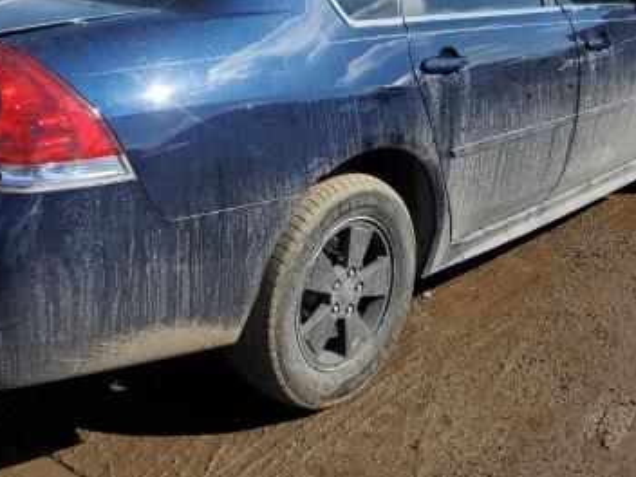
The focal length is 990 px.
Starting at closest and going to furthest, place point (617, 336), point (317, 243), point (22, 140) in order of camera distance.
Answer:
point (22, 140) < point (317, 243) < point (617, 336)

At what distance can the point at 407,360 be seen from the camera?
11.5ft

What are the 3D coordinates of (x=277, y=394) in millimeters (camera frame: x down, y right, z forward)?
(462, -122, 2983)

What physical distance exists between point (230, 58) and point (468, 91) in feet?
3.45

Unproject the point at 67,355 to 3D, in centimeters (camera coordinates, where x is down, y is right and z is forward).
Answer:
(28, -61, 240)

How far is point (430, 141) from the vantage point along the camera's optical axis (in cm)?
320

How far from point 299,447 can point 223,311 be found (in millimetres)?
542

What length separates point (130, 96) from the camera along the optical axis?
2344mm

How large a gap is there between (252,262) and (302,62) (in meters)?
0.57

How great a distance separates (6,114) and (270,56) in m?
0.76

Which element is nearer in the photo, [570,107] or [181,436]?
[181,436]

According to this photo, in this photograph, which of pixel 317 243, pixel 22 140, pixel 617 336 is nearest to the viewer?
pixel 22 140

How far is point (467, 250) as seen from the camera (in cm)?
363

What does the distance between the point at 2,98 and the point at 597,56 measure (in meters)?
2.60

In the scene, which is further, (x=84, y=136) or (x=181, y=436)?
(x=181, y=436)

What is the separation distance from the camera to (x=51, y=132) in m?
2.23

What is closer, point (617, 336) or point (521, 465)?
point (521, 465)

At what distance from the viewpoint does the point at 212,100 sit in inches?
98.1

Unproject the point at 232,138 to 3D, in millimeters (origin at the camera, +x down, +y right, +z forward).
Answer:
(-257, -220, 2536)

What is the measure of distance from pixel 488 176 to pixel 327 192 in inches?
35.3

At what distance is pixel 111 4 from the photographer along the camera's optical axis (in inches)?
104

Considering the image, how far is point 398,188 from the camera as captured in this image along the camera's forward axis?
10.9 ft

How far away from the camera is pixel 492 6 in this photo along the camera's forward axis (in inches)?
140
